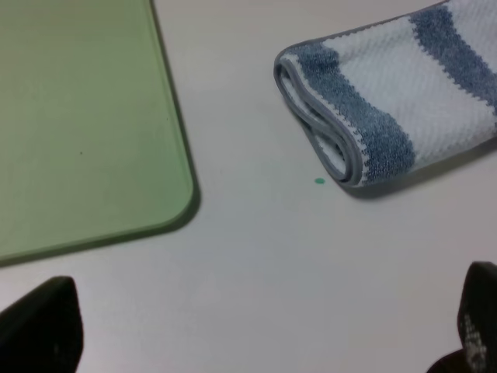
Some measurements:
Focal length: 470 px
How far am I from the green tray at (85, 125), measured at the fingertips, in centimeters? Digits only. 33.6
